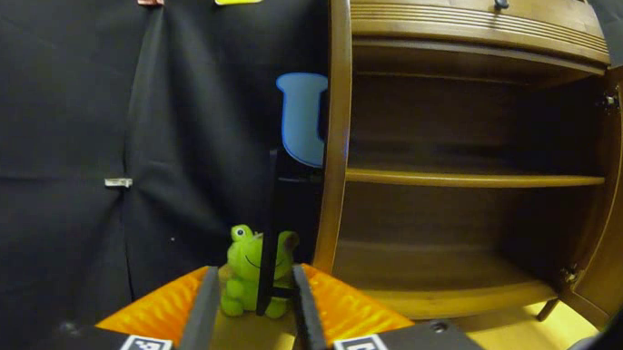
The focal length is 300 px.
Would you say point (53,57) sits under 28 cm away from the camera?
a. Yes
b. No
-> b
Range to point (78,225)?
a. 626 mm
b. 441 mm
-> a
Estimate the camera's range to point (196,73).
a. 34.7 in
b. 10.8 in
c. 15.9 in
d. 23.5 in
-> a
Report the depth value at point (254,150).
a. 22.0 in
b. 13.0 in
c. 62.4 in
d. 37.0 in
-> d
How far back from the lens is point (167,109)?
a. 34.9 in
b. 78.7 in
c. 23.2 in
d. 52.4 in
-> a
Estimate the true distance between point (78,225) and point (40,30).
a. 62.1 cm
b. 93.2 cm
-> a
